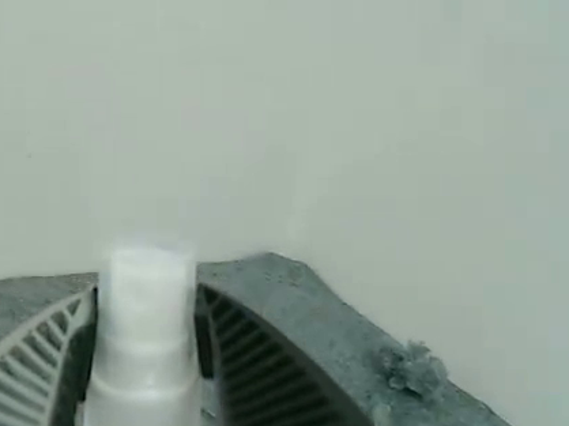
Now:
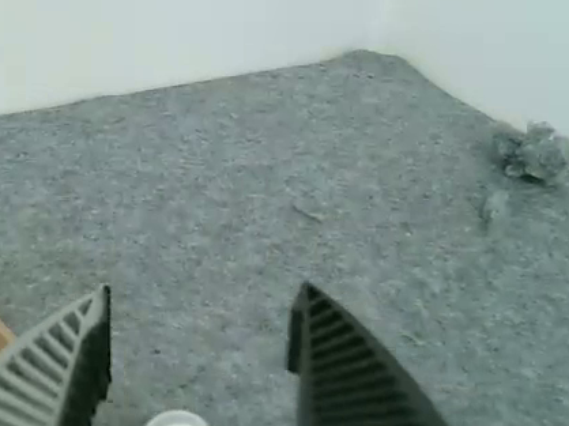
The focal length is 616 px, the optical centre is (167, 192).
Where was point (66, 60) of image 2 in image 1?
[0, 240]
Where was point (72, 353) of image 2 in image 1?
on the gripper
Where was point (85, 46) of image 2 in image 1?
[20, 229]
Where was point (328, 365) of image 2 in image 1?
on the gripper
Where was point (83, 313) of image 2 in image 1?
on the gripper
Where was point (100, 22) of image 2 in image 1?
[37, 210]
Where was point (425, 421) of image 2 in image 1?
on the gripper
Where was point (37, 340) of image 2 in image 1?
on the gripper
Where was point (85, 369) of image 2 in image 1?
on the gripper
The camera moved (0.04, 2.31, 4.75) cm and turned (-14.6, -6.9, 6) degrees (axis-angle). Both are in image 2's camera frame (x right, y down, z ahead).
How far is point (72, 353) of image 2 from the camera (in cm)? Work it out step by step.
In image 1: it moves with the camera, so can't triangulate
Depth: about 10.6 cm
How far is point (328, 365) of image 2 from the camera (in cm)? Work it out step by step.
In image 1: it moves with the camera, so can't triangulate
Depth: about 9.9 cm
